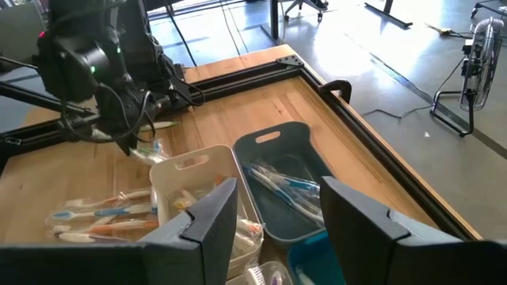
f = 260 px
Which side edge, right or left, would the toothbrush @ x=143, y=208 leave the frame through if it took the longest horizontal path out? right
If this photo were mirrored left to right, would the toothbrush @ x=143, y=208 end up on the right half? yes
